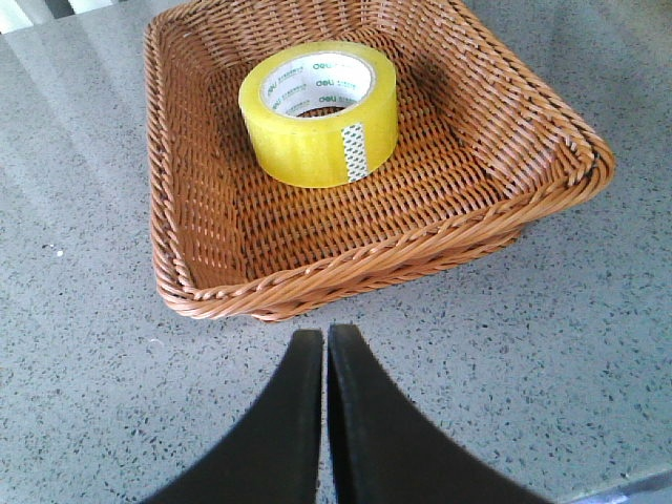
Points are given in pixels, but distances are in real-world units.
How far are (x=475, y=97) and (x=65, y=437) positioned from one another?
1.077 feet

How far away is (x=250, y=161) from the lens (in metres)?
0.39

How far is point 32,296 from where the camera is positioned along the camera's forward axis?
35.3 cm

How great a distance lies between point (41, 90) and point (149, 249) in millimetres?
289

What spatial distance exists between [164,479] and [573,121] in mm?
287

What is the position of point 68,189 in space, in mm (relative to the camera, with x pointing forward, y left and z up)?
(422, 218, 32)

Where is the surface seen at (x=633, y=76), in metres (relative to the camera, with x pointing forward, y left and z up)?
(0.408, -0.234, 0.120)

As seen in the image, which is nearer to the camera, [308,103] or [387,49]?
[308,103]

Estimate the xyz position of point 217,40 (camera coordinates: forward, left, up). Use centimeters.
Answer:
(47.5, 10.9, 17.3)

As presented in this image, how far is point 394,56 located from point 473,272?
9.15 inches

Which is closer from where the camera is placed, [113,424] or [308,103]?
[113,424]

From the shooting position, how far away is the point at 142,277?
0.35m

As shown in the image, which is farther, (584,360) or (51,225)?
(51,225)

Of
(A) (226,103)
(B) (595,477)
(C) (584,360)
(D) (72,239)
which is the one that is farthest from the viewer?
(A) (226,103)

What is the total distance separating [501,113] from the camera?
0.34m

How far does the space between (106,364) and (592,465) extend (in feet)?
0.87

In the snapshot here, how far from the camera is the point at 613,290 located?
29.1 cm

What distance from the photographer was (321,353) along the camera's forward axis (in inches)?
3.98

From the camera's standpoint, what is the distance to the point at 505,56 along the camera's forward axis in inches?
13.30

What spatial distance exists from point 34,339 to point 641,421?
34.6 centimetres

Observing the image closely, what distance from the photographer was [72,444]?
28.1 cm

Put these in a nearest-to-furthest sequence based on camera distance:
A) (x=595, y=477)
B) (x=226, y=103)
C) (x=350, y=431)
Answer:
(x=350, y=431) < (x=595, y=477) < (x=226, y=103)

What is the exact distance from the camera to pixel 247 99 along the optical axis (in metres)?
0.36
